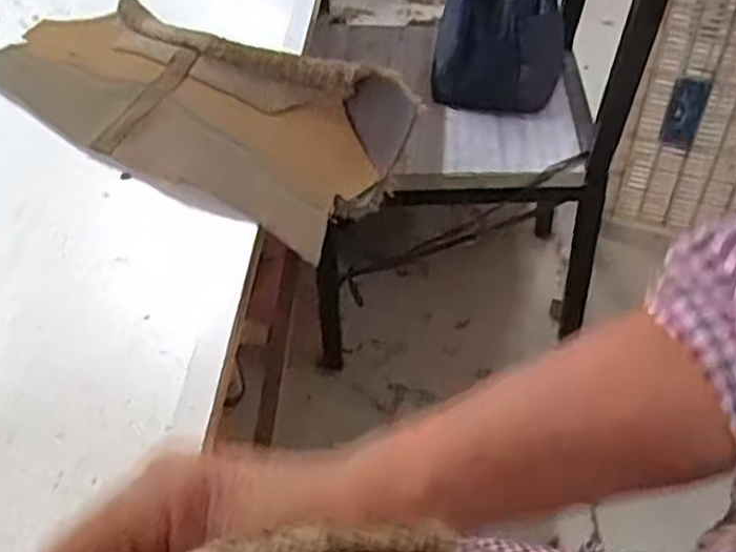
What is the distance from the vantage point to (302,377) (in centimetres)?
119.1

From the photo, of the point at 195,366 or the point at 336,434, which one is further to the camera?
the point at 336,434

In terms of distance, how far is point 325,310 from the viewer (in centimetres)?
119.8

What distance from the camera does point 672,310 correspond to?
331 mm

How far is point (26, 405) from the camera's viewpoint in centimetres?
41.5

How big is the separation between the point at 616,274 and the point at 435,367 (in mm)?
422

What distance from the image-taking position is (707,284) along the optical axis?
33.9 centimetres

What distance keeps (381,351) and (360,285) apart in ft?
0.38

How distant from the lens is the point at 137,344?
0.44 m

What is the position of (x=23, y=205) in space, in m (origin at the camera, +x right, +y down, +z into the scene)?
(-0.232, -0.048, 0.525)

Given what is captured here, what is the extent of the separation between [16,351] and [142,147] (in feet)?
0.56

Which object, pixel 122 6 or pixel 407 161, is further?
pixel 407 161

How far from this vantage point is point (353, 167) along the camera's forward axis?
537 mm

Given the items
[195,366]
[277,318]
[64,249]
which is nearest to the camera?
[195,366]

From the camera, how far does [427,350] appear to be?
1.26 metres

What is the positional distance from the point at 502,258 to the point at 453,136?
315mm

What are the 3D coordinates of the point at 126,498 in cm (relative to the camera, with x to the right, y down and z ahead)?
(-7.8, 7.2, 25.2)

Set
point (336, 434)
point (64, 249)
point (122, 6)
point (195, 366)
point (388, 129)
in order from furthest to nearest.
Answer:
point (336, 434), point (122, 6), point (388, 129), point (64, 249), point (195, 366)

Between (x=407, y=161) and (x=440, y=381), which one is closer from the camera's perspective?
(x=407, y=161)

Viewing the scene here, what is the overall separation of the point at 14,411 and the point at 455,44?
2.758 ft

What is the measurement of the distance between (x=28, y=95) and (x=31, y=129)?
39 mm

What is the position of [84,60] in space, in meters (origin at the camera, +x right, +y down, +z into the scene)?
(-0.221, -0.168, 0.609)

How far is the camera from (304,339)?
4.024 feet
